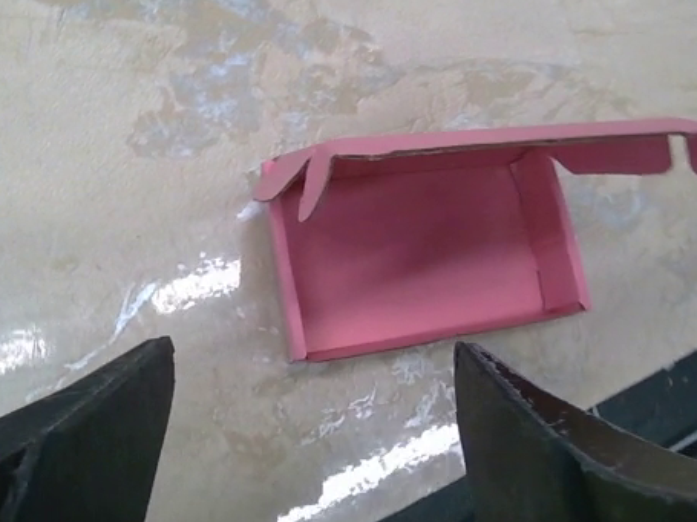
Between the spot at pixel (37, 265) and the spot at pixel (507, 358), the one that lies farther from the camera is the spot at pixel (507, 358).
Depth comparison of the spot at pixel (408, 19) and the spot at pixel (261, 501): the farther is the spot at pixel (408, 19).
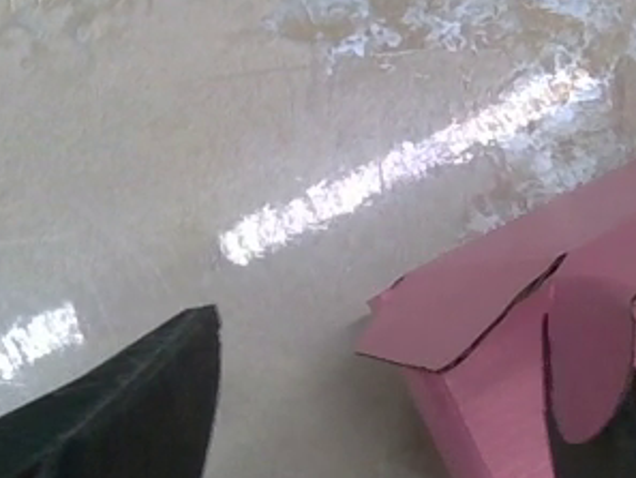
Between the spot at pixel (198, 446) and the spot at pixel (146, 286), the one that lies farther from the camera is the spot at pixel (146, 286).
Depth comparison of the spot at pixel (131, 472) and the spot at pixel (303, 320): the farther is the spot at pixel (303, 320).
